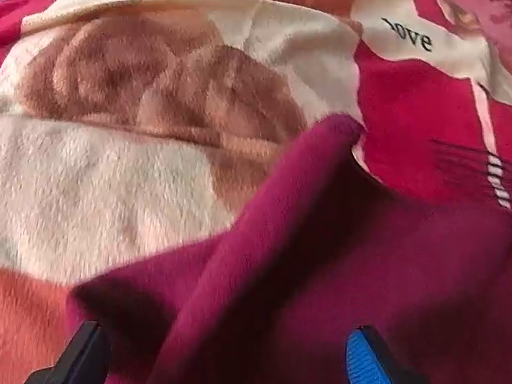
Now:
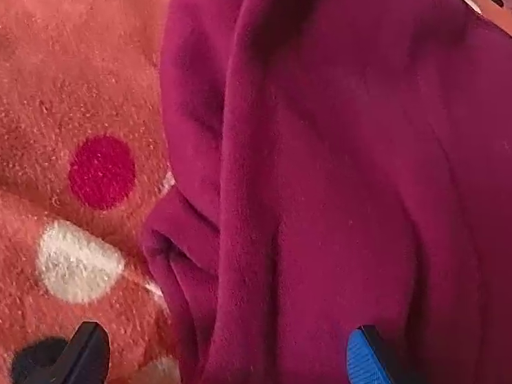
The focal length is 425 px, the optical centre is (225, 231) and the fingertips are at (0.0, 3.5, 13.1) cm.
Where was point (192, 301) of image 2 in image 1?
out of view
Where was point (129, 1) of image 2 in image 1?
[43, 329]
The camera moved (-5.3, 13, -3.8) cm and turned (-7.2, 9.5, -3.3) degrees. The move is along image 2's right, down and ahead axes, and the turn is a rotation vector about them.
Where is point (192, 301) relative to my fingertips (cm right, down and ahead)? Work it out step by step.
Same point in image 1: out of view, so can't triangulate
Estimated depth ≈ 13.8 cm
Right of the camera = (x - centre x) * depth / focal length = (192 - 225) * 13.8 / 425 = -1.1 cm
Down from the camera = (y - centre y) * depth / focal length = (301 - 231) * 13.8 / 425 = 2.3 cm
From the fingertips = (right, down, depth) - fingertips = (-1.1, 2.3, 13.8) - (0.0, 3.5, 13.1) = (-1.1, -1.2, 0.7) cm
Between the fingers? maybe
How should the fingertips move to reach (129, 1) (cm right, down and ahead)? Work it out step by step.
Same point in image 1: (43, 329)
Lens distortion: too large to triangulate
Estimated depth ≈ 18.4 cm
Right of the camera ≈ -4.8 cm
Down from the camera ≈ -11.4 cm
From the fingertips = (right, down, depth) - fingertips = (-4.8, -11.4, 18.4) - (0.0, 3.5, 13.1) = (-4.8, -14.9, 5.3) cm
Between the fingers? no
